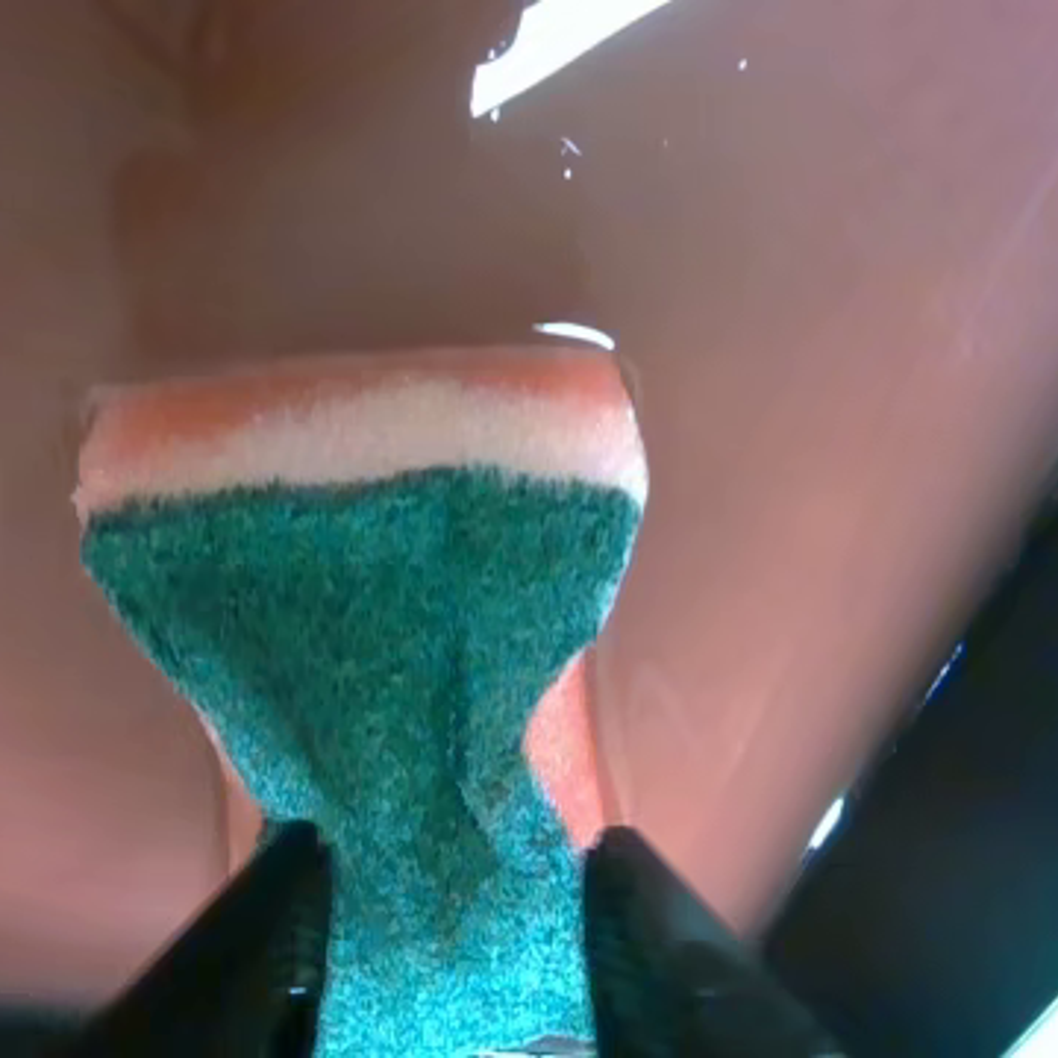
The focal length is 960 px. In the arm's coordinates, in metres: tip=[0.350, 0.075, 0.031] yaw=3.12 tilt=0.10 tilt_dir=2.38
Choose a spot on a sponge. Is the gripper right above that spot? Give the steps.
Sponge: pixel (360, 515)
Where the gripper would land: (445, 811)
Error right in the image: about -0.007 m
Error up in the image: about 0.035 m
Image right, in the arm's axes = (cos(yaw), sin(yaw)) = (cos(3.12), sin(3.12)) = (-1.000, 0.022)
Image up, in the arm's axes = (-sin(yaw), cos(yaw)) = (-0.022, -1.000)
Move = error right * image right + error up * image up = -0.007 * (-1.000, 0.022) + 0.035 * (-0.022, -1.000) = (0.006, -0.035) m
New position = tip + move = (0.350, 0.075) + (0.006, -0.035) = (0.356, 0.040) m
Length of the move = sqrt(0.006^2 + (-0.035)^2) = 0.036 m
Lined up (within 0.02 m)? 0.036 >= 0.02, so no
